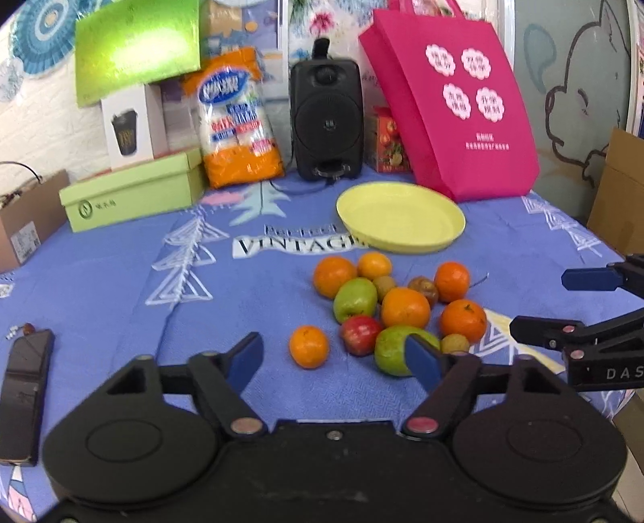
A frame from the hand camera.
With respect to the pink bag at x=455, y=100, is the black speaker on the right or the left as seen in the photo?
1: left
2: right
1: left
Would getting the black speaker to the lone small orange at x=308, y=346 involve moving it closer to the camera or farther from the camera?
1: closer
2: farther
1: closer
does moving the orange packet to the green fruit at x=392, y=352 mean bringing it closer to the camera or farther from the camera?
1: closer
2: farther
1: closer
Measured from the camera's view, what's the offset of the green fruit at x=392, y=352 from the pink bag at x=455, y=100 in left/right, up/down and forward/back?
1: 18.4 cm to the left, 36.6 cm up and 25.8 cm back
2: 18.4 cm to the right, 36.6 cm up and 25.8 cm back
3: 18.4 cm to the right, 36.6 cm down and 25.8 cm back
4: 18.4 cm to the left, 36.6 cm down and 25.8 cm back
4: 18.4 cm to the left, 36.6 cm down and 25.8 cm back
